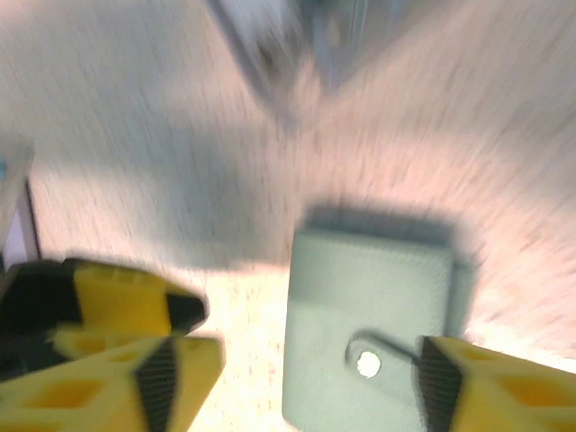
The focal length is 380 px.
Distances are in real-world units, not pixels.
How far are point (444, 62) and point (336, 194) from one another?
0.071 meters

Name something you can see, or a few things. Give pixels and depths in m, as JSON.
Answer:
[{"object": "card holder", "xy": [368, 337], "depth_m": 0.172}]

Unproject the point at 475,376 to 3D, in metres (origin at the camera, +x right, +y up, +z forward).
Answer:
(0.034, -0.029, 0.067)

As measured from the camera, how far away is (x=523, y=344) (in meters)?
0.146

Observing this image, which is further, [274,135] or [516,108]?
[274,135]

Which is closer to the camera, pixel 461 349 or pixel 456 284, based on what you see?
pixel 461 349

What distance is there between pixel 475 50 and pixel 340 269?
0.105 meters

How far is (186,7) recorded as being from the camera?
21.4cm

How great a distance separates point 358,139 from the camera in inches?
6.72

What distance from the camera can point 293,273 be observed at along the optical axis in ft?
0.630

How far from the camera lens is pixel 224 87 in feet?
0.681

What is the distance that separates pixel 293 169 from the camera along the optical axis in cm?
19.2

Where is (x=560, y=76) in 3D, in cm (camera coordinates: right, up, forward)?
(9.4, 4.8, 12.8)

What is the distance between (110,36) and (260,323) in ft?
0.700

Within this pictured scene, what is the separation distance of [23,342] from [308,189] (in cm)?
12.9

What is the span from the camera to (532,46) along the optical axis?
0.428 feet

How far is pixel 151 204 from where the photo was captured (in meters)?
0.257

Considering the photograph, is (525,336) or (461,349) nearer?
(461,349)
